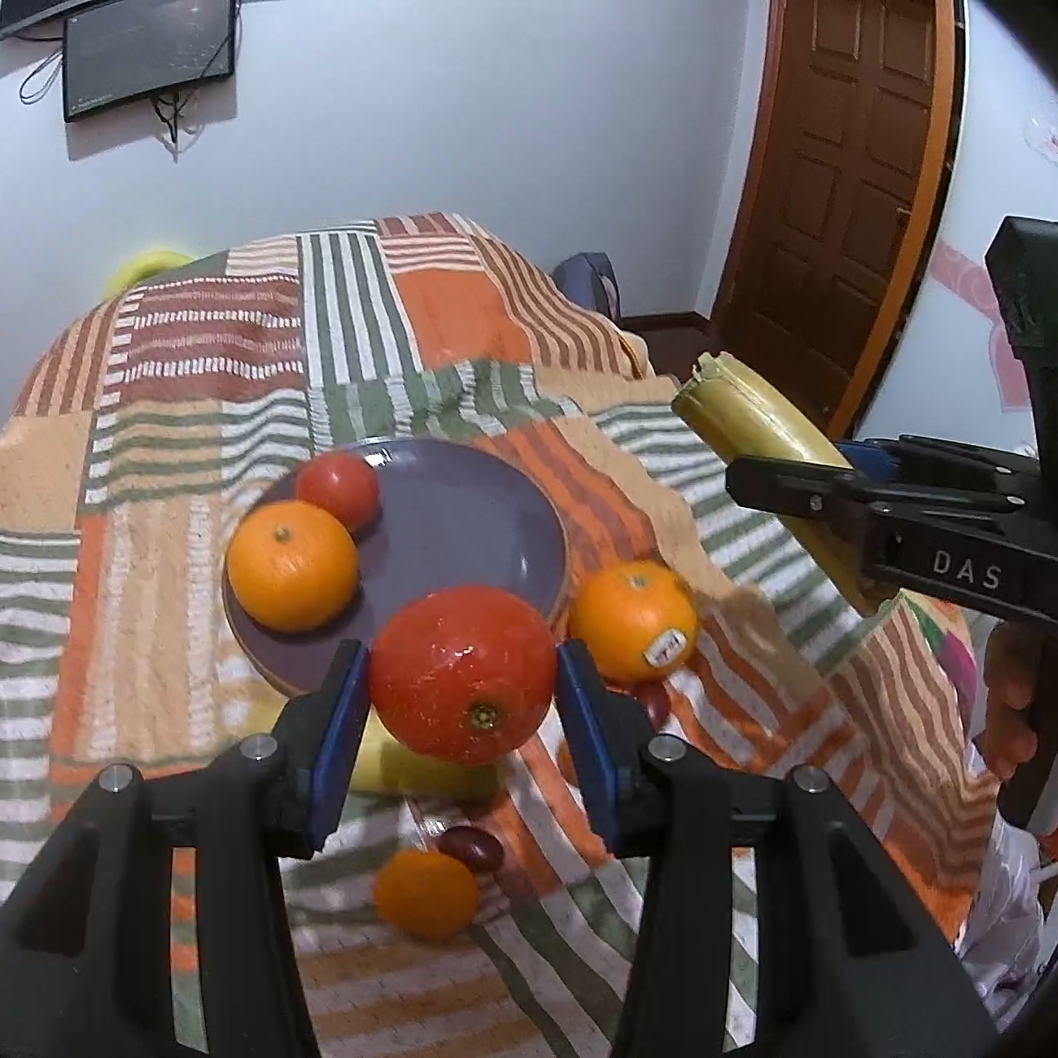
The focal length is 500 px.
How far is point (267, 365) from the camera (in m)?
0.418
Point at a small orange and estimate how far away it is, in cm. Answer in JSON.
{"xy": [294, 567], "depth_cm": 22.3}
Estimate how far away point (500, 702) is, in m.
0.102
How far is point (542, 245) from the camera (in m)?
1.425
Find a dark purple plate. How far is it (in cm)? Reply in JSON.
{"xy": [461, 516], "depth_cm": 30.6}
